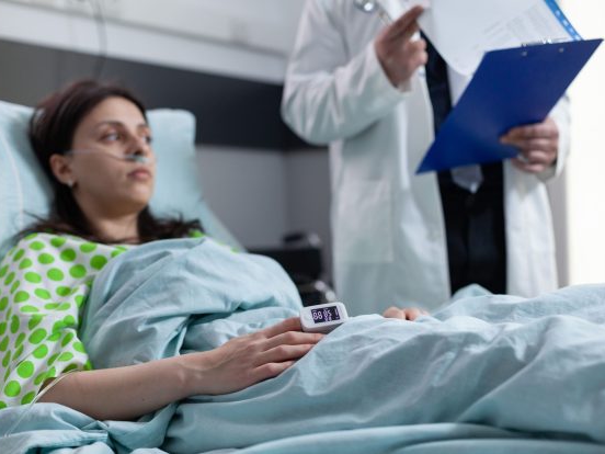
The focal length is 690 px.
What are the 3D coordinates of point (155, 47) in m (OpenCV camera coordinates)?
(-0.52, -0.63, 2.41)

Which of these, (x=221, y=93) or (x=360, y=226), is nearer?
(x=360, y=226)

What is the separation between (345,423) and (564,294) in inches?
17.0

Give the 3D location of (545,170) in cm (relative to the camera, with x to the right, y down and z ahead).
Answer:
(64, -15, 184)

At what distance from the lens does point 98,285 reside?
1343mm

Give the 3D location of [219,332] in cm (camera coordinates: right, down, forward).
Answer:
(-15, 19, 124)

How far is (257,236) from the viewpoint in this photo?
296cm

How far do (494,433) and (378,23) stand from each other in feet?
4.25

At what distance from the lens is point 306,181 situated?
305cm

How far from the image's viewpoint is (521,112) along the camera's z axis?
1.64m

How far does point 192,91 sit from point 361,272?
1.05 metres

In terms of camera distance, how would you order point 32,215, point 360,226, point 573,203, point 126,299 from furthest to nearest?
point 573,203, point 360,226, point 32,215, point 126,299

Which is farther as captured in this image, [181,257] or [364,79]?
[364,79]

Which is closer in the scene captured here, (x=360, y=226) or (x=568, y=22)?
(x=568, y=22)

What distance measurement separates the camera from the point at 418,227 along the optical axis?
5.97 ft

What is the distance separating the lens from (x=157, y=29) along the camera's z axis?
2.41 m

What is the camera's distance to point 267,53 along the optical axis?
289 cm

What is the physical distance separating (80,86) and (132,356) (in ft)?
2.64

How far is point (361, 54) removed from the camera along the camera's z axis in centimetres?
180

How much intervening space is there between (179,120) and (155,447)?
3.96 ft

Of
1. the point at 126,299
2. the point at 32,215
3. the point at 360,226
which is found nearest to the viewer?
the point at 126,299

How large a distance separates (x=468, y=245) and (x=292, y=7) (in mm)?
1593

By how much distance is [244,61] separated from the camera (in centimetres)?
278
